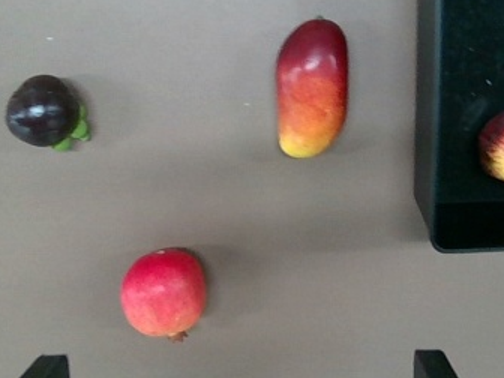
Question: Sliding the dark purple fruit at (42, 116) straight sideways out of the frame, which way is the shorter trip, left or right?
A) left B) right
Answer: A

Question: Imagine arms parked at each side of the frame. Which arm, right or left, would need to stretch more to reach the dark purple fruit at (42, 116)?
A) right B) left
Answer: A

